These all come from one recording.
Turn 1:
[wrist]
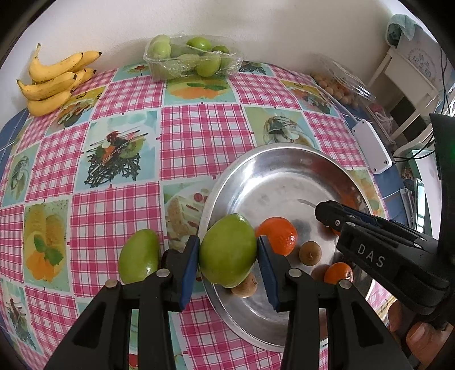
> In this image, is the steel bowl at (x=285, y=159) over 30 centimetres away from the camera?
Nope
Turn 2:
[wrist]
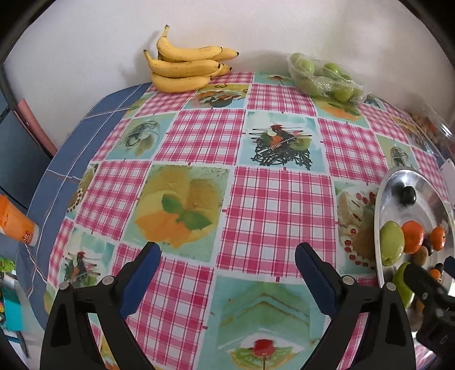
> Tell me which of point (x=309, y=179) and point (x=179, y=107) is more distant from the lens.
Point (x=179, y=107)
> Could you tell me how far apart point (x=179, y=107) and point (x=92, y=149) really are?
21.5 centimetres
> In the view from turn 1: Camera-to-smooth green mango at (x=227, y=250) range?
10.1 centimetres
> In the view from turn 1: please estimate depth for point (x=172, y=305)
6.1 centimetres
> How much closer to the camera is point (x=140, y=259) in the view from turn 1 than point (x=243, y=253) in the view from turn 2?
4.0 centimetres
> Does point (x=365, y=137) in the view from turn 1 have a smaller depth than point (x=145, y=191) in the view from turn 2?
Nope
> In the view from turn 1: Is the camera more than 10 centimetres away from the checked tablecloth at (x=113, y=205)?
Yep
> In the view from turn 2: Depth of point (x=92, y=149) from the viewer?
29.1 centimetres
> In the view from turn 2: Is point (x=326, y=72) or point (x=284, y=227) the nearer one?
Point (x=284, y=227)
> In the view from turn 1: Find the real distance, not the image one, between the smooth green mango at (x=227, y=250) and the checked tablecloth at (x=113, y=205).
13.9 centimetres
